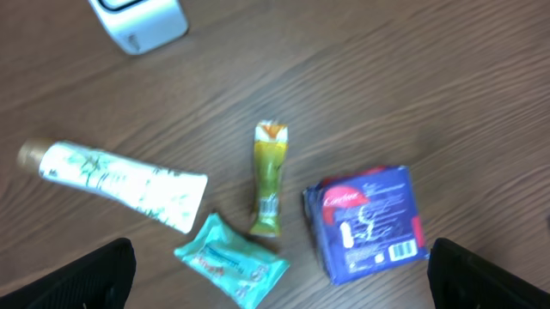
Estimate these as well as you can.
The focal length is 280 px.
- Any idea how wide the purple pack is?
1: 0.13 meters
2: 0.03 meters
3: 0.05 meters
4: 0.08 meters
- 1
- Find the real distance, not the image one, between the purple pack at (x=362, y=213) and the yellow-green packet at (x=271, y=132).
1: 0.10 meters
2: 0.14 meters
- 2
